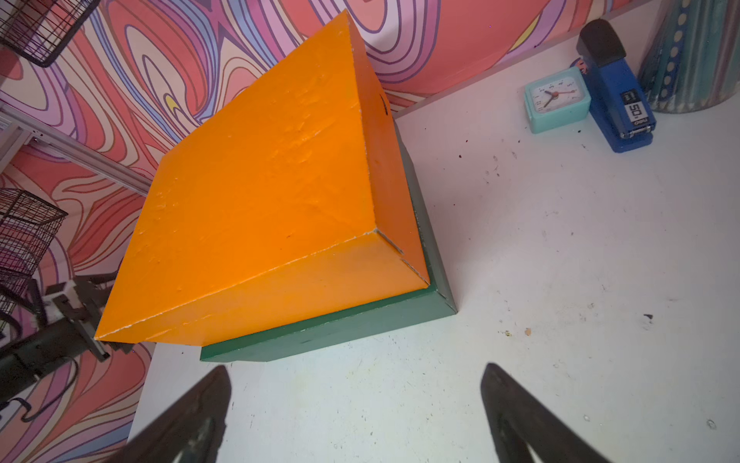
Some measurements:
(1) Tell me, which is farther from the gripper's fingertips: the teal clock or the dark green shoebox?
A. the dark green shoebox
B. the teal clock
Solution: B
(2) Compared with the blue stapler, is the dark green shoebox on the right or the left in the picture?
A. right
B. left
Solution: B
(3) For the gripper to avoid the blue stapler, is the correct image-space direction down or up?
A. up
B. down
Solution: B
